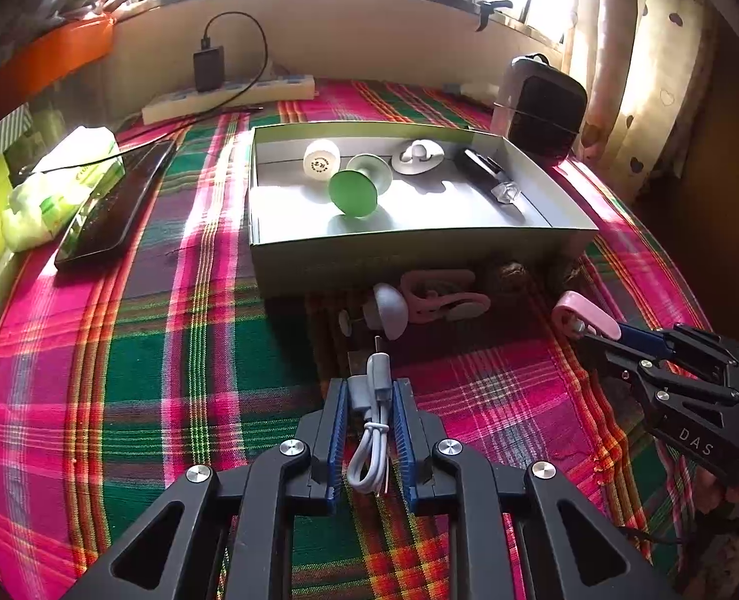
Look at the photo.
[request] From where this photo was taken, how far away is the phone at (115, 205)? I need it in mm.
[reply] 171
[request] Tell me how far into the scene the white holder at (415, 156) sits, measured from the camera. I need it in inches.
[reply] 9.1
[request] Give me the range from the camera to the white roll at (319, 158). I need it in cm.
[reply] 20.5
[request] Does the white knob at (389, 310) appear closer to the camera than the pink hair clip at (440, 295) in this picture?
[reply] Yes.
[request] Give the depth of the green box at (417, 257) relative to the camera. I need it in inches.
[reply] 6.0
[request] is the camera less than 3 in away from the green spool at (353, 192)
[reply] No.
